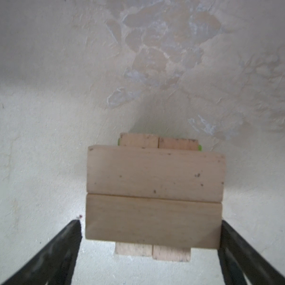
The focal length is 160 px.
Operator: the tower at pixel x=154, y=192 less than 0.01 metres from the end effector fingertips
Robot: no
